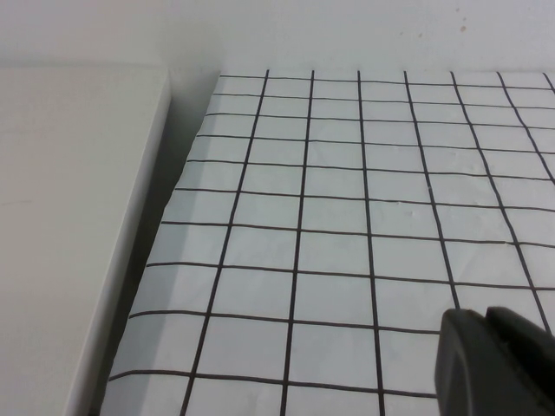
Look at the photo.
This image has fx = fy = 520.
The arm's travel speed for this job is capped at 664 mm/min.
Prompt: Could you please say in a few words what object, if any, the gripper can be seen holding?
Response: No object visible

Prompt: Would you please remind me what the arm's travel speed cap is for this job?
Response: The arm's travel speed is capped at 664 mm/min.

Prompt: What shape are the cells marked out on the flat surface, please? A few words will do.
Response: Four-sided, roughly rectangular

Prompt: Could you estimate how far the white raised ledge located at (x=70, y=225) is from the camera (cm)?
Response: 37.6 centimetres

Prompt: Could you tell me how far apart the white raised ledge located at (x=70, y=225) and point (x=460, y=139) really are (cm)?
Response: 32.8 centimetres

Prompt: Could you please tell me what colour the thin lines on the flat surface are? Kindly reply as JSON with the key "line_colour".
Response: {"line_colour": "black"}

